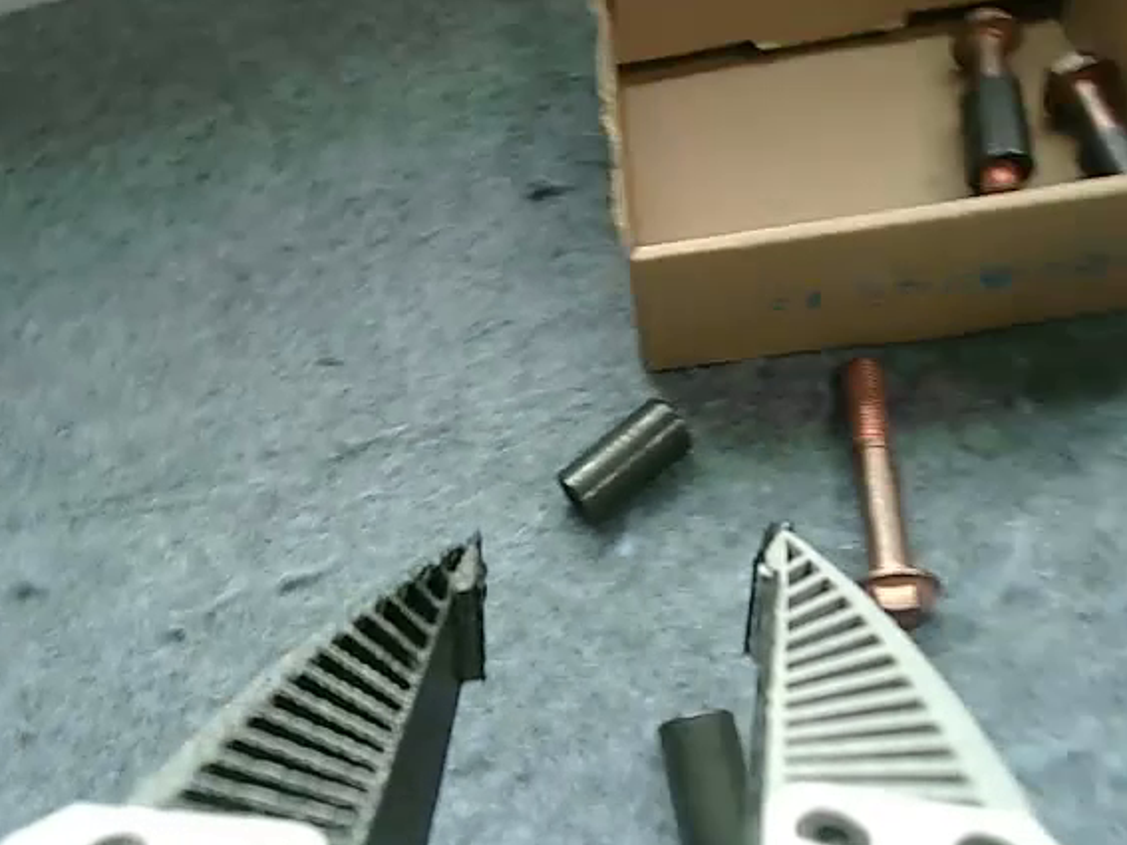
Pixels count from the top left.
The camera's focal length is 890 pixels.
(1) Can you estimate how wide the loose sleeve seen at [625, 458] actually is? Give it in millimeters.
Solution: About 17 mm.
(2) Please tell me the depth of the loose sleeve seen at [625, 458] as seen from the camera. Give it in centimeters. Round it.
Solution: About 23 cm.
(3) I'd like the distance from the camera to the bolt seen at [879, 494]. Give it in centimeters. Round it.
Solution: About 22 cm.
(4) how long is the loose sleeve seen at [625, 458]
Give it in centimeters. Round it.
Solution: About 4 cm.
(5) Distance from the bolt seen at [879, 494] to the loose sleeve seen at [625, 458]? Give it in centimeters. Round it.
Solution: About 6 cm.
